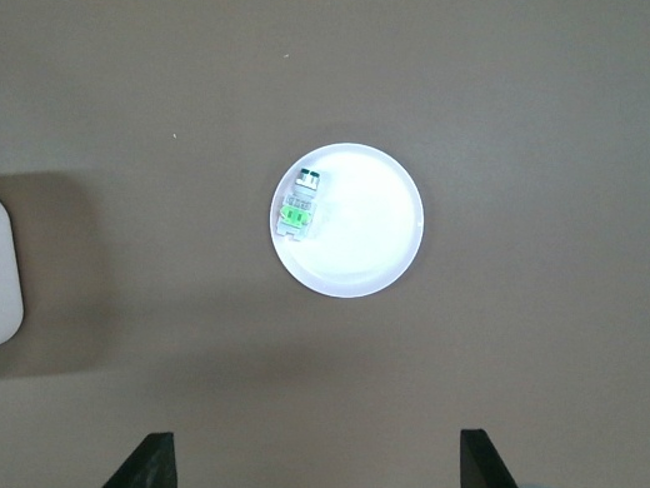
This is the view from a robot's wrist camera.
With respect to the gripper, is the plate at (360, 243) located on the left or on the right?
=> Right, I think.
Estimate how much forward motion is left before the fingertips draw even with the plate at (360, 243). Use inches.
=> 17.2 in forward.
